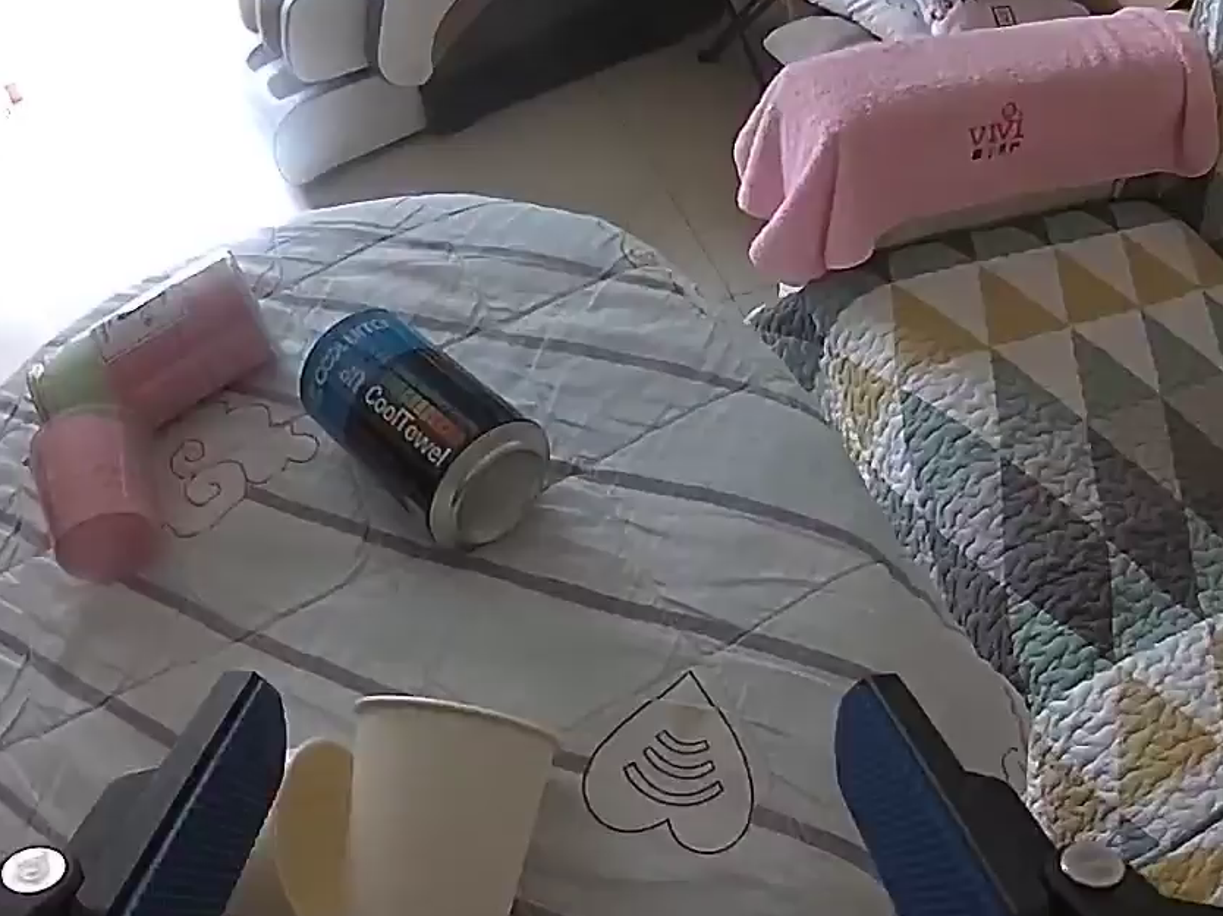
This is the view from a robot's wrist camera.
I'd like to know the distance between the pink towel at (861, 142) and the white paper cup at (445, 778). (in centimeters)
That's roughly 76.7 centimeters.

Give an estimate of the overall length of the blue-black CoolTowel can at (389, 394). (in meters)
I'd say 0.123 meters.

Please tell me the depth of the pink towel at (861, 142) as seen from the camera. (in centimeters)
Its depth is about 82.6 centimeters.

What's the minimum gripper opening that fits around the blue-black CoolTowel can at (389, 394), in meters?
0.059 meters, roughly.

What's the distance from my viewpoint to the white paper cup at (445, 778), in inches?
Close to 10.9 inches.

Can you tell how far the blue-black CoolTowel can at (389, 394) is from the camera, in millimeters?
Its depth is about 381 millimeters.

